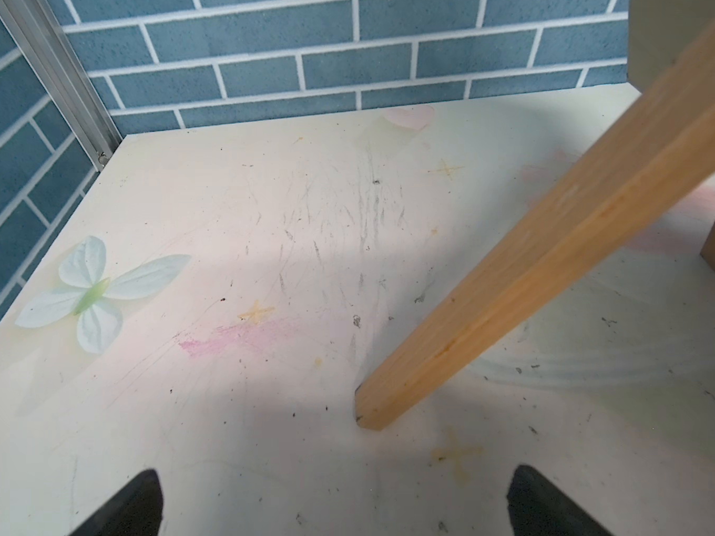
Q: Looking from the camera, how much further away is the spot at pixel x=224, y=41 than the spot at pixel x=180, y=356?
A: 15.1 centimetres
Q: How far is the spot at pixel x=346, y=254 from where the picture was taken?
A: 24.5 centimetres
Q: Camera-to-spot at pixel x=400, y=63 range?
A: 38.0 centimetres
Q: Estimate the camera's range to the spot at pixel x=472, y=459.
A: 15.9 centimetres
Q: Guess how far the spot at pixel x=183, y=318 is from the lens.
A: 21.8 centimetres
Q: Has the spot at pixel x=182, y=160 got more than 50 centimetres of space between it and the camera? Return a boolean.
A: false
